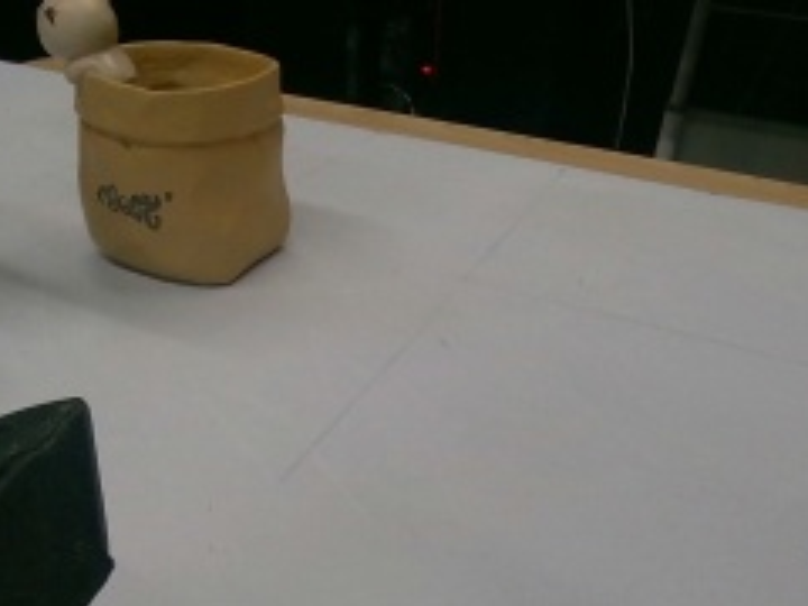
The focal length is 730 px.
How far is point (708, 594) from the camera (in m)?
0.178
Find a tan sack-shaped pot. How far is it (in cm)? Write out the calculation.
Location: (180, 126)
Opposite edges: (79, 163), (281, 163)
Span in pixels = 281 - 79 = 202 px
True span ≈ 7.7 cm
Distance from the camera = focal length * true span / span in pixels = 730 * 7.7 / 202 = 27.8 cm
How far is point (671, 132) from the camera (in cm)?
154.1
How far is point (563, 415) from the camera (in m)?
0.233
